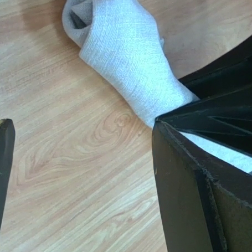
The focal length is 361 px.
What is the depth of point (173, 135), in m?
0.127
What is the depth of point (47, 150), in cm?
24.1
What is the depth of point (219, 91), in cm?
26.3
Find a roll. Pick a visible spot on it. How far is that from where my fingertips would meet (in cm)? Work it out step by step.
Where the fingertips would meet: pixel (83, 131), depth ≈ 14.9 cm
Roll: pixel (123, 43), depth ≈ 22.0 cm
Ahead = object depth - fingertip depth = 22.0 - 14.9 = 7.1 cm
Right of the fingertips ≈ 2.4 cm
Down from the fingertips ≈ -4.4 cm
Straight-line distance = √(ahead² + right² + down²) = √(7.1² + 2.4² + (-4.4)²) = 8.7 cm
